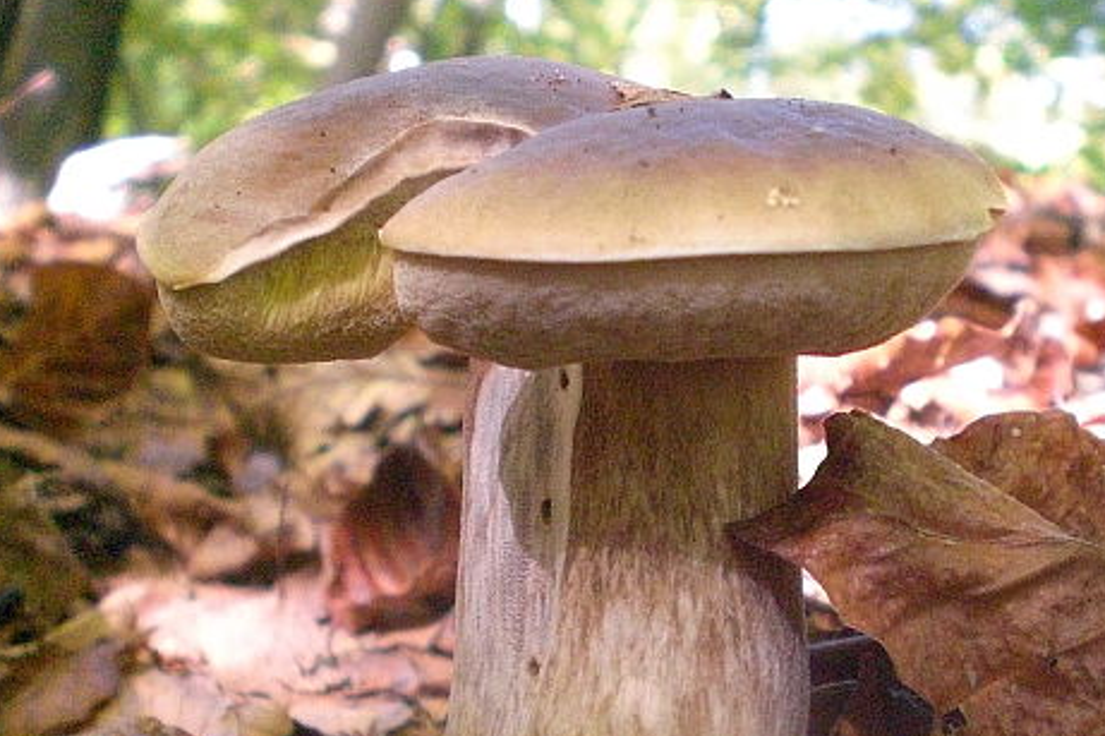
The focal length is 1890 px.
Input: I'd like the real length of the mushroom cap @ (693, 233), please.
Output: roughly 74 mm
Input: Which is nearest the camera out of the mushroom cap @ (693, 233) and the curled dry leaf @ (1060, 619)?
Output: the mushroom cap
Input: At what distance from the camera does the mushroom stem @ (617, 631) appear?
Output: roughly 265 mm
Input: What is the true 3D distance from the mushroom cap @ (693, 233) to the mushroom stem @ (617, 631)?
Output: roughly 68 mm
